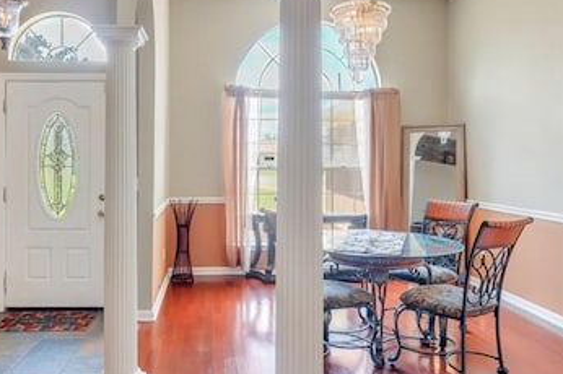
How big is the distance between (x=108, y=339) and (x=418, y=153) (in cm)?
422

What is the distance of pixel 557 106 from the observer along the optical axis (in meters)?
4.12

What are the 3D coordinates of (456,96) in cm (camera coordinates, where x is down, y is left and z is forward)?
(-106, -200, 573)

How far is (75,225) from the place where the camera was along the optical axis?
417 cm

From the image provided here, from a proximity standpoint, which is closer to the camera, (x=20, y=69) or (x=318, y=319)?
(x=318, y=319)

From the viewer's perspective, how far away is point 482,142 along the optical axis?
521 centimetres

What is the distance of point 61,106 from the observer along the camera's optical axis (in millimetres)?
4089

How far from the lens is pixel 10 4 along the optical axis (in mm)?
3021

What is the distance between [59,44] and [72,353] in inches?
104

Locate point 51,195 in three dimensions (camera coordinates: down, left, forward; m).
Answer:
(0.08, 2.08, 4.13)

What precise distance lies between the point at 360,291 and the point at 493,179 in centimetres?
253

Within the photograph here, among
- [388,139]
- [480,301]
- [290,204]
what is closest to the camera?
[290,204]

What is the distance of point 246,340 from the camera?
12.1ft

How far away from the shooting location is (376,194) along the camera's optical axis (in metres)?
5.71

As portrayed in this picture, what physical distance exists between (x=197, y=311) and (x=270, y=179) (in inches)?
77.0

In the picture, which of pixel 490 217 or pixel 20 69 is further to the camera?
pixel 490 217

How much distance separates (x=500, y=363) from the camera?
320 cm

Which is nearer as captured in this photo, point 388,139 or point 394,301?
point 394,301

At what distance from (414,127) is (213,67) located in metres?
2.47

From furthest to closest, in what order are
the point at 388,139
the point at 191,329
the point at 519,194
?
1. the point at 388,139
2. the point at 519,194
3. the point at 191,329

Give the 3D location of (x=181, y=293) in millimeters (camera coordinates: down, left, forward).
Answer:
(1084, 1040, 4866)

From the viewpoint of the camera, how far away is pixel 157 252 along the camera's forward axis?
4295mm

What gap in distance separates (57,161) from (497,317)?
3.64 meters
